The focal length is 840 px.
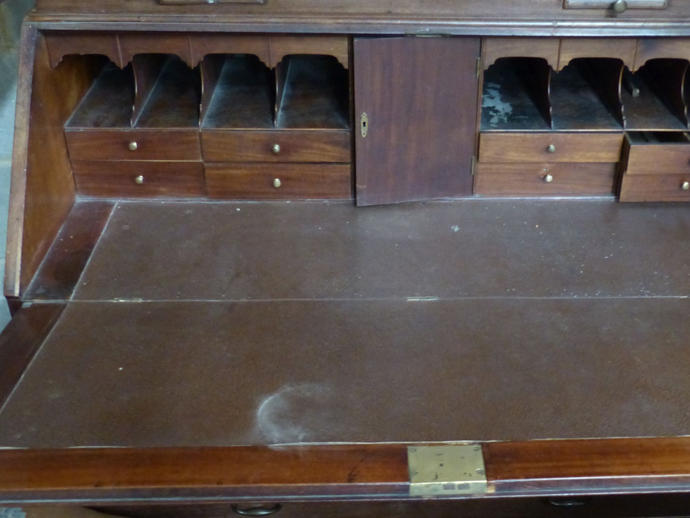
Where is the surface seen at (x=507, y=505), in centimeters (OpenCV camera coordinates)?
(28, 42, 143)

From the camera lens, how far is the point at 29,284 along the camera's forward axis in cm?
145

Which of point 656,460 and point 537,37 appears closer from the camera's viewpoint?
point 656,460

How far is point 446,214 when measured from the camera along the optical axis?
1.61m

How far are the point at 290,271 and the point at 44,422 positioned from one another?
0.46 metres

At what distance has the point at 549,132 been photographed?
1.56m

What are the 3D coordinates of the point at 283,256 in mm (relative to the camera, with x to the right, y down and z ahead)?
(-107, -5, 1514)

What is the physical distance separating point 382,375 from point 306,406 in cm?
12

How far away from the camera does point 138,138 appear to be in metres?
1.60

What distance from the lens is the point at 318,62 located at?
1.78 meters

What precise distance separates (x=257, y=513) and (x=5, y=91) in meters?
1.16

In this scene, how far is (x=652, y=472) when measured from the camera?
1.09 metres

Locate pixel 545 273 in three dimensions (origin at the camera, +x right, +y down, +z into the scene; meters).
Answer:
(0.35, 0.03, 1.45)

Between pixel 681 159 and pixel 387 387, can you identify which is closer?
pixel 387 387

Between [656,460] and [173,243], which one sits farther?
[173,243]

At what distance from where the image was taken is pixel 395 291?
4.67 ft

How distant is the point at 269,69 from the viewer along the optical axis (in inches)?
63.3

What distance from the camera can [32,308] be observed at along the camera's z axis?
4.65 feet

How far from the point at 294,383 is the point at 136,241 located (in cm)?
48

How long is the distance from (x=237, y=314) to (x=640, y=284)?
683mm

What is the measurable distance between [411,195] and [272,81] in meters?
0.34
